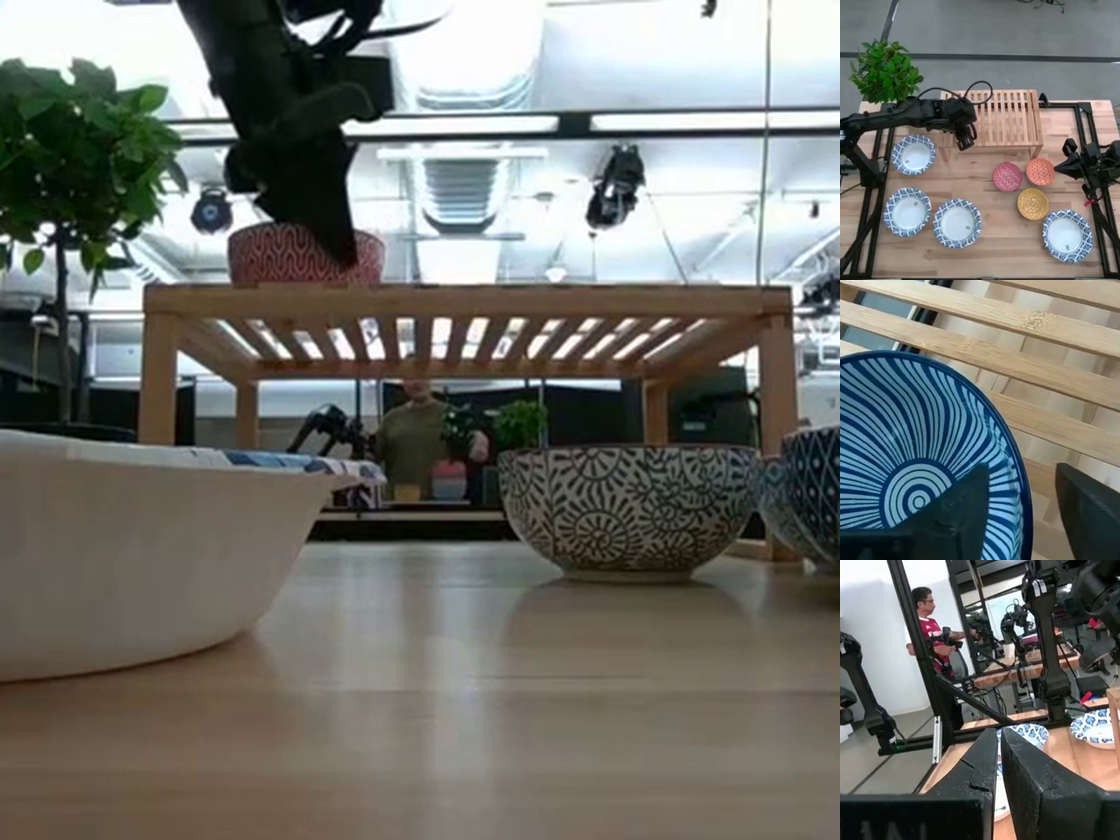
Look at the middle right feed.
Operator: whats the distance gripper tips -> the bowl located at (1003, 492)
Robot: 0.5 inches
